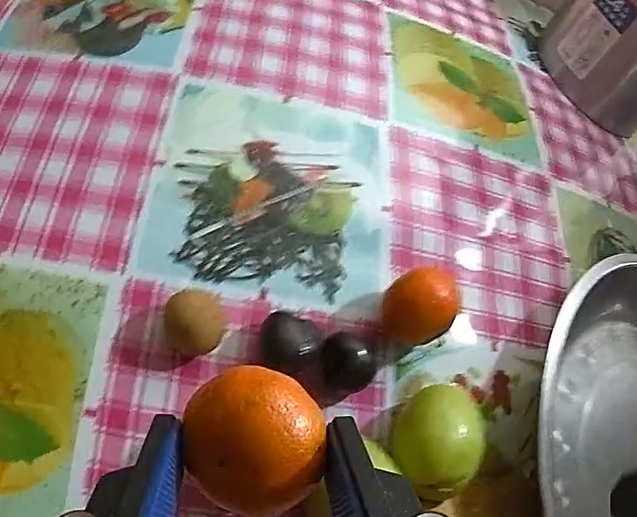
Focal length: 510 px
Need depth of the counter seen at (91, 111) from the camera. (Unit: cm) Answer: Depth: 24.2 centimetres.
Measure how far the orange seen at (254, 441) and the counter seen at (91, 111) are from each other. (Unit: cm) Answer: It's about 21.0 centimetres.
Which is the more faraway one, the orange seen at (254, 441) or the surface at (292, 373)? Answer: The surface at (292, 373) is further away.
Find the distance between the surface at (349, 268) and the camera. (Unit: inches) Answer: Looks like 9.7 inches.
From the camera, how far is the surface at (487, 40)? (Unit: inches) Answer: Approximately 15.0 inches.
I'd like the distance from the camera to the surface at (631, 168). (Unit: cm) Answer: I'd estimate 37.8 centimetres.
